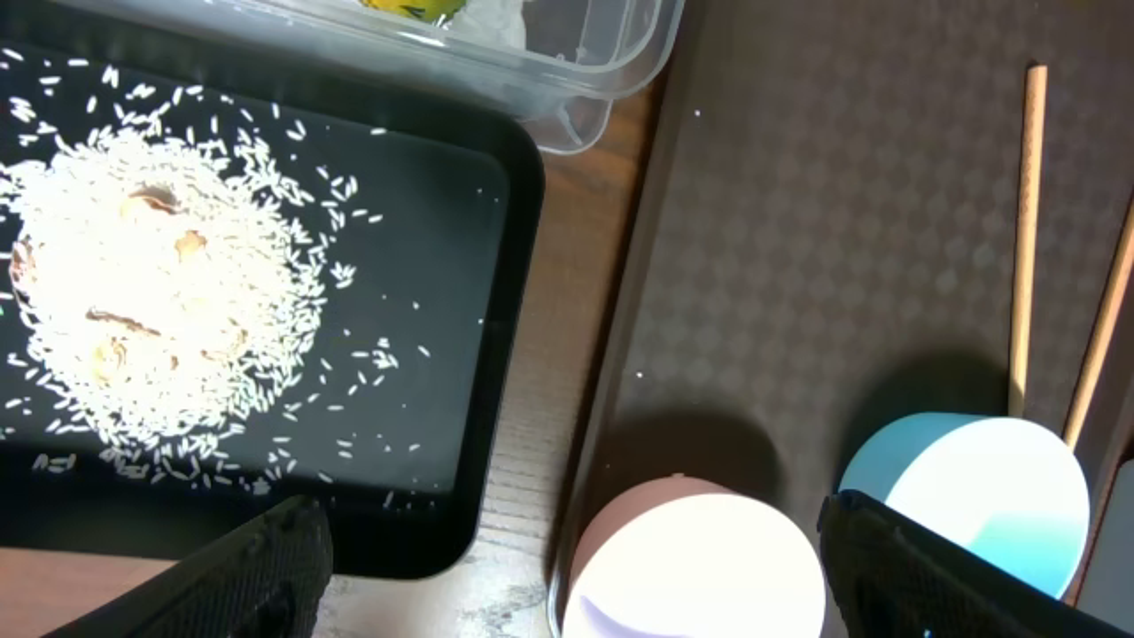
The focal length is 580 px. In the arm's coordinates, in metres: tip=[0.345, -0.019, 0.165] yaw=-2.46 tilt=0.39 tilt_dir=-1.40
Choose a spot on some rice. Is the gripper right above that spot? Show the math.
Rice: pixel (151, 311)
Spot straight below the gripper: (495, 351)
Offset right in the image ≈ -0.141 m
Offset up in the image ≈ 0.019 m
Image right, in the arm's axes = (cos(yaw), sin(yaw)) = (cos(-2.46), sin(-2.46)) = (-0.777, -0.630)
Image up, in the arm's axes = (-sin(yaw), cos(yaw)) = (0.630, -0.777)
Move = offset right × image right + offset up × image up = -0.141 × (-0.777, -0.630) + 0.019 × (0.630, -0.777) = (0.122, 0.074) m
Goal = tip + move = (0.345, -0.019) + (0.122, 0.074) = (0.467, 0.055) m
Length of the move = √(0.122² + 0.074²) = 0.143 m
Lined up (within 0.02 m)? 0.143 ≥ 0.02, so no
